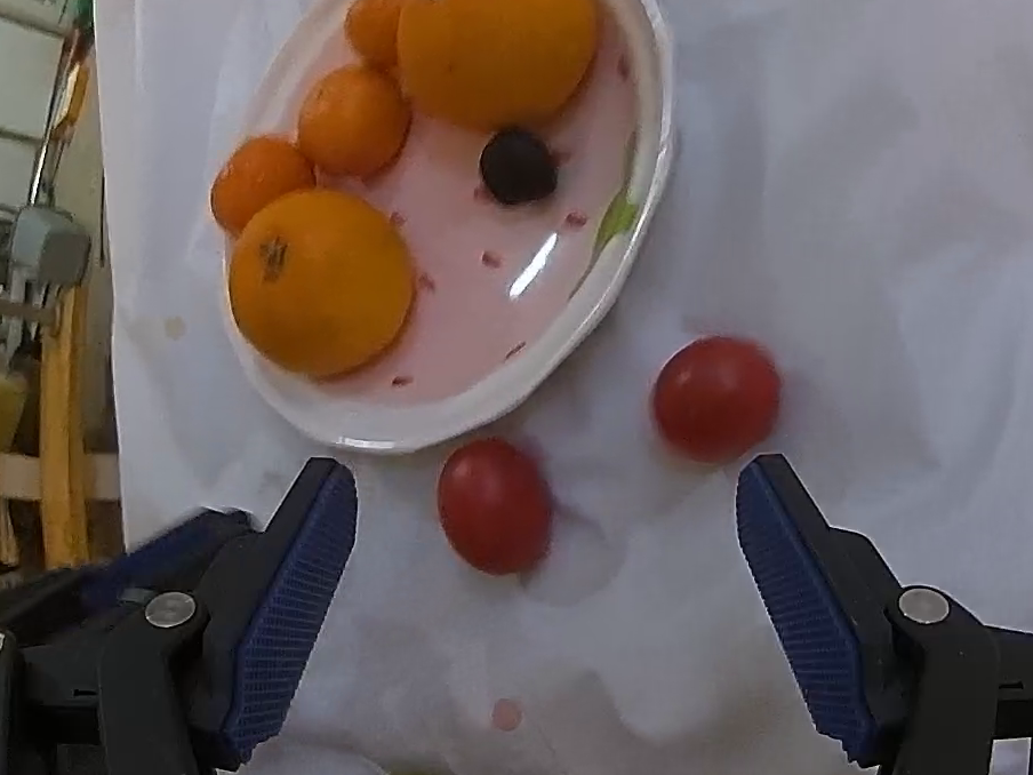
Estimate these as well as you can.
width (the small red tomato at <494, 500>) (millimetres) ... 33
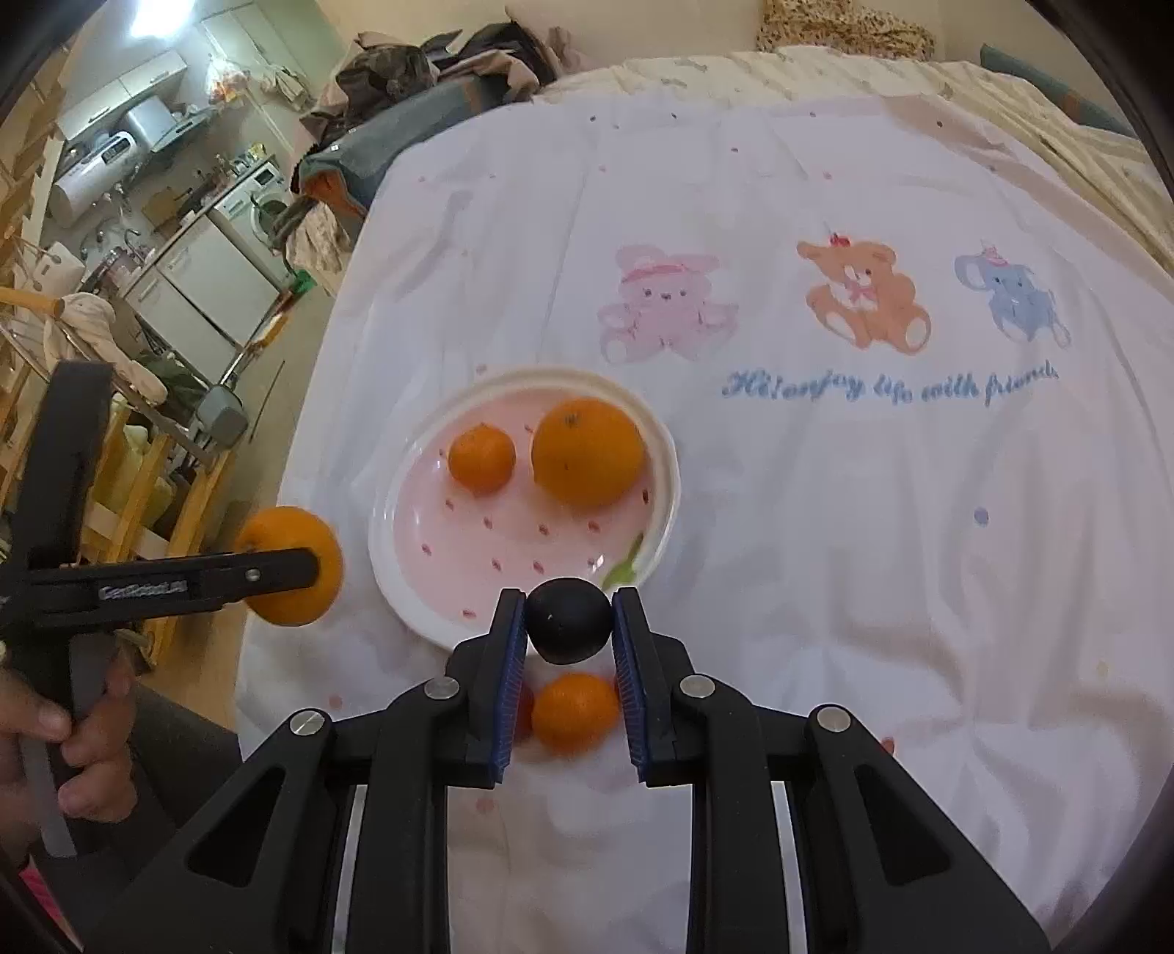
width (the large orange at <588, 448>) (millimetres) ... 63
